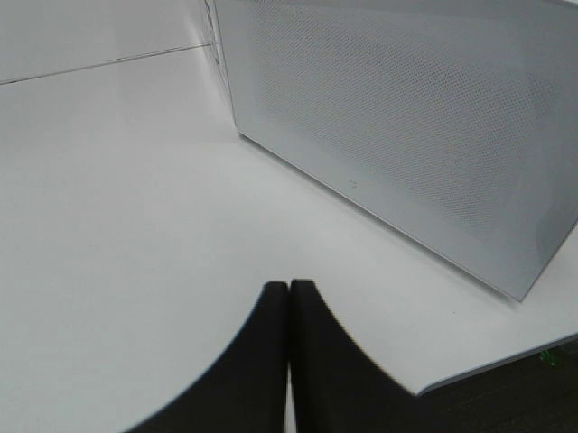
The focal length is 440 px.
Question: how far the perforated white microwave panel at pixel (x=406, y=135) from the spot at pixel (x=270, y=137)
Options: 0.376 m | 0.193 m | 0.730 m
Answer: 0.193 m

Question: What distance separates the spot at pixel (x=573, y=262) from the spot at pixel (x=100, y=152)?
Options: 0.914 m | 0.525 m
Answer: 0.525 m

Question: Which has the lower depth value, the spot at pixel (x=120, y=295) or the perforated white microwave panel at pixel (x=406, y=135)?
Options: the spot at pixel (x=120, y=295) | the perforated white microwave panel at pixel (x=406, y=135)
Answer: the perforated white microwave panel at pixel (x=406, y=135)

Question: Say how far the spot at pixel (x=61, y=385) is from the spot at pixel (x=230, y=317).
Options: 0.269 m | 0.141 m | 0.074 m
Answer: 0.141 m

Question: How far is the spot at pixel (x=13, y=161) from me, looking through this camera?
Options: 0.269 m | 0.554 m | 0.188 m | 0.386 m
Answer: 0.554 m

Question: Compare the depth of the spot at pixel (x=230, y=317) and the spot at pixel (x=100, y=152). Which is farther?
Options: the spot at pixel (x=230, y=317) | the spot at pixel (x=100, y=152)
Answer: the spot at pixel (x=100, y=152)

Question: What is the Euclidean distance between the spot at pixel (x=120, y=295) and the spot at pixel (x=13, y=161)?
Options: 1.577 m | 0.269 m | 0.485 m | 0.874 m
Answer: 0.269 m

